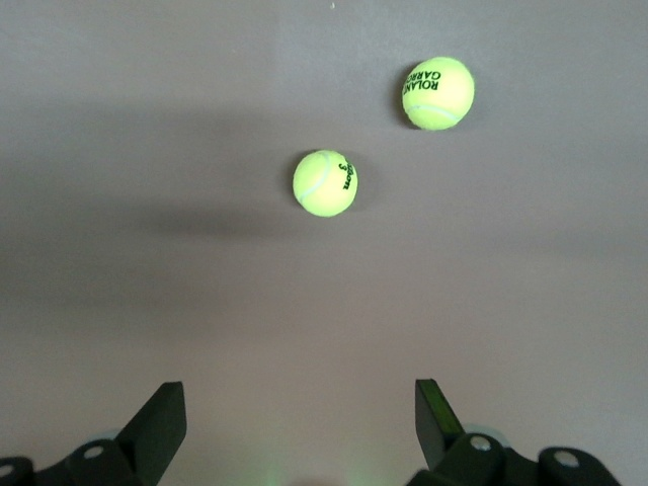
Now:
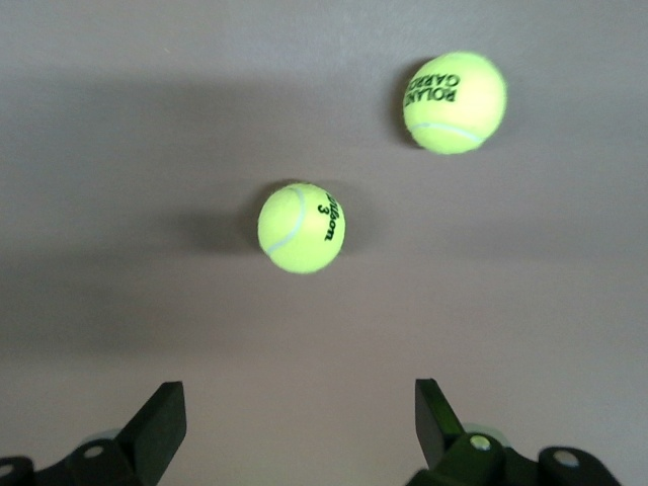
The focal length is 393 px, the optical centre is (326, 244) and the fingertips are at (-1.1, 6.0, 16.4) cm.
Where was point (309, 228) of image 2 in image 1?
[332, 179]
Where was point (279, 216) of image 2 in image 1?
[310, 170]
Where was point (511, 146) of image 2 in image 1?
[482, 128]
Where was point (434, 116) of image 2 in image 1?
[423, 101]
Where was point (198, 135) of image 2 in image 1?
[251, 113]
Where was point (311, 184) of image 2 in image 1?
[333, 151]
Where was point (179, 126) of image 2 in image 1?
[237, 106]
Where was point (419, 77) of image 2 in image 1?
[413, 73]
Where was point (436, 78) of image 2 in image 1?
[425, 74]
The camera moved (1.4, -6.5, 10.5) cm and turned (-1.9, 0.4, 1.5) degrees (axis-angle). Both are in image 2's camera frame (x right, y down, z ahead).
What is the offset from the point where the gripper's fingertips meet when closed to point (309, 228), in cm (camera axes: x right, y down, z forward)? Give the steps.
Match in image 1: (332, 179)
Lens distortion: small
With the camera's turn undone = (332, 179) rotated by (1.9, -0.4, -1.5) degrees = (327, 165)
Shift in y = 165 - 228 = -63 px
Pixels from centre = 165 - 244 = -79 px
Depth = (focal length * move down - pixels from centre * move ahead) / shift = (393 * (-6.5) - (-79) * 10.5) / (-63) = (-2554.5 - (-829.5)) / (-63) = -1725 / (-63) = 27.4 cm
Right of the camera = (x - centre x) * depth / focal length = (309 - 326) * 27.4 / 393 = -1.2 cm
Down from the camera = (y - centre y) * depth / focal length = (228 - 244) * 27.4 / 393 = -1.1 cm
From the fingertips = (right, down, depth) - fingertips = (-1.2, -1.1, 27.4) - (-1.1, 6.0, 16.4) = (-0.1, -7.1, 11.0) cm
Is that point where the fingertips would close? no
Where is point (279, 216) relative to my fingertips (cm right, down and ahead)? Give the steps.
Match in image 1: (310, 170)
Lens distortion: small
With the camera's turn undone = (310, 170) rotated by (1.9, -0.4, -1.5) degrees = (305, 157)
Shift in y = 157 - 216 = -59 px
Pixels from centre = 157 - 244 = -87 px
Depth = (focal length * move down - pixels from centre * move ahead) / shift = (393 * (-6.5) - (-87) * 10.5) / (-59) = (-2554.5 - (-913.5)) / (-59) = -1641 / (-59) = 27.8 cm
Right of the camera = (x - centre x) * depth / focal length = (279 - 326) * 27.8 / 393 = -3.3 cm
Down from the camera = (y - centre y) * depth / focal length = (216 - 244) * 27.8 / 393 = -2.0 cm
From the fingertips = (right, down, depth) - fingertips = (-3.3, -2.0, 27.8) - (-1.1, 6.0, 16.4) = (-2.2, -8.0, 11.4) cm
Is that point where the fingertips would close? no
